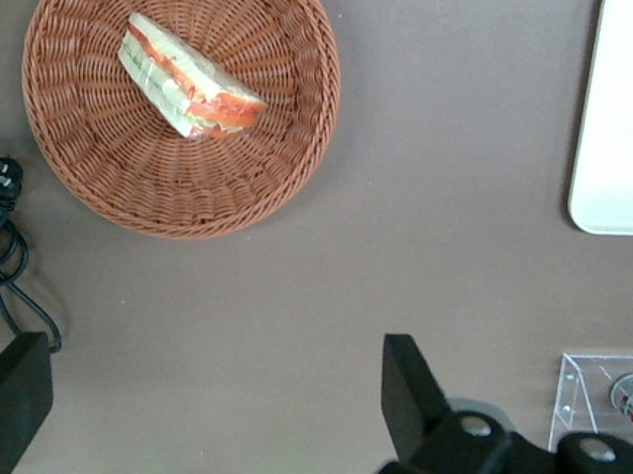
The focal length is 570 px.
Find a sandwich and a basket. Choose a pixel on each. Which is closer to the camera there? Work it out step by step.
Sandwich: pixel (186, 79), depth ≈ 46.0 cm
Basket: pixel (85, 140), depth ≈ 56.1 cm
Comparison: 46.0 < 56.1
Answer: sandwich
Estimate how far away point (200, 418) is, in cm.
66.1
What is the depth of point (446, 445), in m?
0.10
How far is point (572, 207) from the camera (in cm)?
59.3
